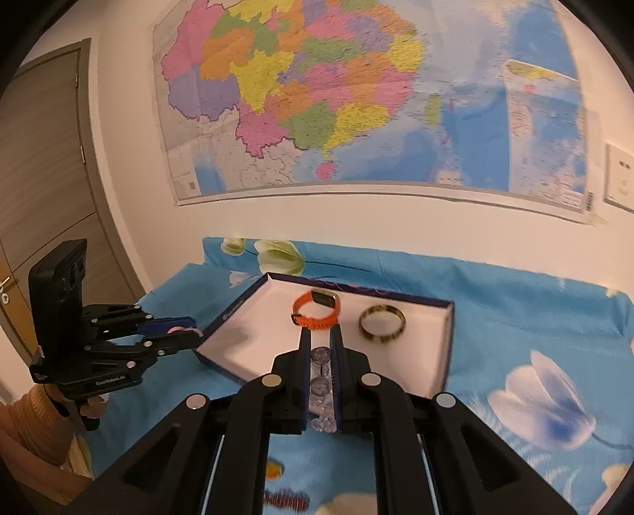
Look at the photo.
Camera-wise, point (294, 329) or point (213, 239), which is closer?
Point (294, 329)
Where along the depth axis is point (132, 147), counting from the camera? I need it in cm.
61.6 cm
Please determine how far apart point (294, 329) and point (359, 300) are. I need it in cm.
10.0 cm
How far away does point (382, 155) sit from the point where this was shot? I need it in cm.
30.5 cm
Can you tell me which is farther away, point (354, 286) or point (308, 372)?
Point (354, 286)
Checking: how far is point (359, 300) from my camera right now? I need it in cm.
33.9 cm
